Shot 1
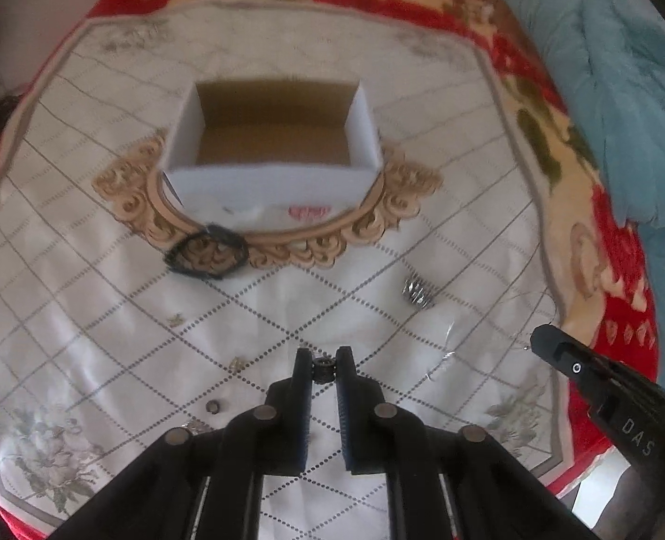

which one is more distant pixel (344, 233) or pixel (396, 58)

Pixel (396, 58).

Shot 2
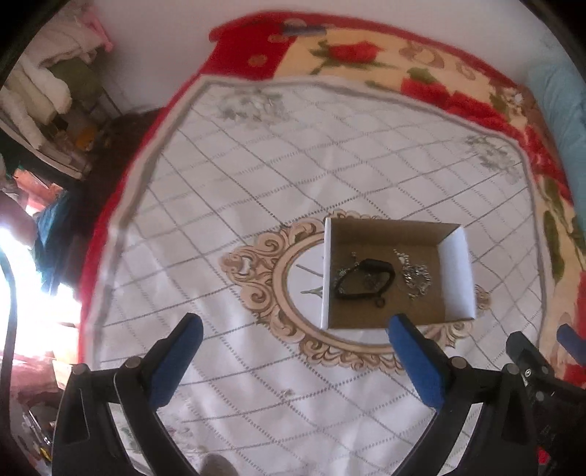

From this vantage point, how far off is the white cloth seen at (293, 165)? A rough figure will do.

341 mm.

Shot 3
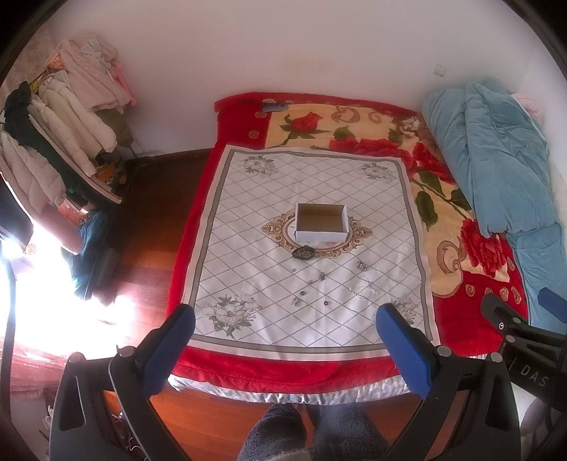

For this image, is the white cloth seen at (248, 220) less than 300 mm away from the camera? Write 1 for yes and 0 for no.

0

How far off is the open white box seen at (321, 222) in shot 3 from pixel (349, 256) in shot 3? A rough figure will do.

167 mm.

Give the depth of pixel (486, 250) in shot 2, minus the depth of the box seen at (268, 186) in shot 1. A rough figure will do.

39 mm.

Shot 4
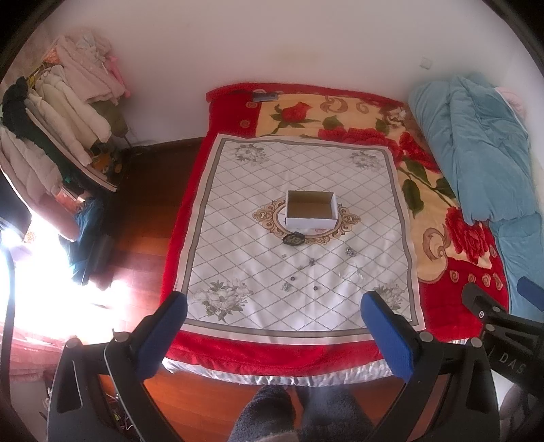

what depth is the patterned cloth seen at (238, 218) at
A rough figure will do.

768 mm.

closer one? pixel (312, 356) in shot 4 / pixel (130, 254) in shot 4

Pixel (312, 356) in shot 4.

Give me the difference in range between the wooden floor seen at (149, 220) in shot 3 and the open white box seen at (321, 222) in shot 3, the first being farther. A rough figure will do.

600 mm.

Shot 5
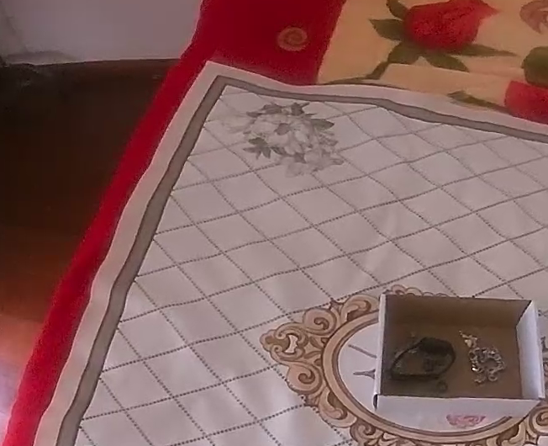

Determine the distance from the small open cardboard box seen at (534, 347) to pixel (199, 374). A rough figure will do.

389 mm.

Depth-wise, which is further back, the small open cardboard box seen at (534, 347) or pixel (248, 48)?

Pixel (248, 48).

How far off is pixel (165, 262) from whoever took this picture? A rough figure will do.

672 mm.

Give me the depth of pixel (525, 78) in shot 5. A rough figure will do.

801 mm.

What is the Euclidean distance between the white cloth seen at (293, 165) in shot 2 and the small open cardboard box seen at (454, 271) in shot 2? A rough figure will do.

288 mm.

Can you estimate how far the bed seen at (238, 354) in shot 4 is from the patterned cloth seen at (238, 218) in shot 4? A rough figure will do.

478 mm.

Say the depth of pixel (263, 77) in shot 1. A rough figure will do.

230 mm.

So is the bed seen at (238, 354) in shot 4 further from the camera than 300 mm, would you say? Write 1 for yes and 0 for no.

1

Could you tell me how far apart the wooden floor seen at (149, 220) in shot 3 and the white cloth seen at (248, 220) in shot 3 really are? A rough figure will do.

1068 mm.

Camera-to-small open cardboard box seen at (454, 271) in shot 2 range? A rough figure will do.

243 mm.

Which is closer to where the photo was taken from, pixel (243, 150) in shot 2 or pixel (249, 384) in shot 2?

Pixel (249, 384) in shot 2.

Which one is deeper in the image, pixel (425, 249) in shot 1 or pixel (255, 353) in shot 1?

Pixel (425, 249) in shot 1.

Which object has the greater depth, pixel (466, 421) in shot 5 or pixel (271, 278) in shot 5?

Pixel (271, 278) in shot 5.

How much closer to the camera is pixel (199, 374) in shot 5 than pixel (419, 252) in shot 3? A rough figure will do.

133 mm.

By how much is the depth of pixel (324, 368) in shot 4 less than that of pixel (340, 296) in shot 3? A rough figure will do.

134 mm.

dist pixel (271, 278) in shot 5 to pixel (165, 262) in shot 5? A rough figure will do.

143 mm.

